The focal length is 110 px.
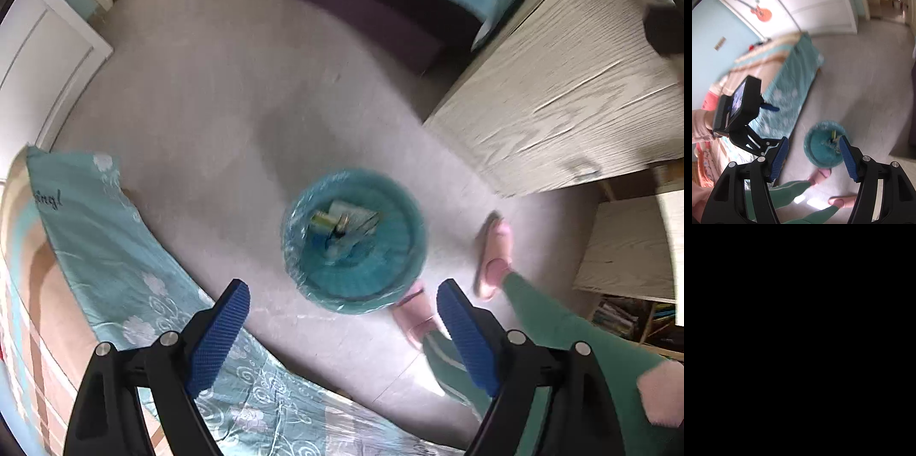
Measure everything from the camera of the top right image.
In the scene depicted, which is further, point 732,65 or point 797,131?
point 732,65

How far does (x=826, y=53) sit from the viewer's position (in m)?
0.92

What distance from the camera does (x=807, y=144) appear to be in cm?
47.6

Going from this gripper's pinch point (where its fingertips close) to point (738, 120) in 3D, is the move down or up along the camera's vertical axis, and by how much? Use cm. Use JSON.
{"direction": "up", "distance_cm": 2.6}

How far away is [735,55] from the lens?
118.6cm

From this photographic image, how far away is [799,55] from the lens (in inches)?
22.80

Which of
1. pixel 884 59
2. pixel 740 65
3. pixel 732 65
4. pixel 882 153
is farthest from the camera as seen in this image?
pixel 732 65

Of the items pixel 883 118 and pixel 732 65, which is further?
pixel 732 65

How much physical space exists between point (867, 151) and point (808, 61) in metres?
0.67

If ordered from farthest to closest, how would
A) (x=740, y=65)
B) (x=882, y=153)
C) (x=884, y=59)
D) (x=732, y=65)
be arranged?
(x=732, y=65)
(x=740, y=65)
(x=884, y=59)
(x=882, y=153)

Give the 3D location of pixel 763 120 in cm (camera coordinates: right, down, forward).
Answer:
(-19.6, 4.2, 48.0)

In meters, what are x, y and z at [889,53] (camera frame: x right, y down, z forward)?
(0.718, -0.512, 0.575)

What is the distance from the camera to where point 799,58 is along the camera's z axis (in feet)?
1.92

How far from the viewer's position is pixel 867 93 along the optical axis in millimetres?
602

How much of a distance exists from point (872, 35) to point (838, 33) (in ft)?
1.32

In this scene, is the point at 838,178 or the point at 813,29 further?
the point at 813,29

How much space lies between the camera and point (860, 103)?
2.003 ft

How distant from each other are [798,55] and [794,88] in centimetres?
20.7

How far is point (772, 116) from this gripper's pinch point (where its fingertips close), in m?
0.43

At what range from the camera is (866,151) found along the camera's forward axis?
1.637 ft

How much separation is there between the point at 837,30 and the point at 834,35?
91 mm

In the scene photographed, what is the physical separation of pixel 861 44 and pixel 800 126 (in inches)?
37.28

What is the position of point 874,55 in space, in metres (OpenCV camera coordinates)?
(0.584, -0.480, 0.645)

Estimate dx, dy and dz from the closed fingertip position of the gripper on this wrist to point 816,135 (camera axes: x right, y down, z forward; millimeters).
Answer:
(48, 79, 389)

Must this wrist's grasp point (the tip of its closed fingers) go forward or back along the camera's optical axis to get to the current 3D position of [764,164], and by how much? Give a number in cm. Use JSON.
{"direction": "back", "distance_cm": 5.0}

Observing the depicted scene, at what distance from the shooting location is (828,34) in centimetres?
100.7

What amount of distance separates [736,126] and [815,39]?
1386mm
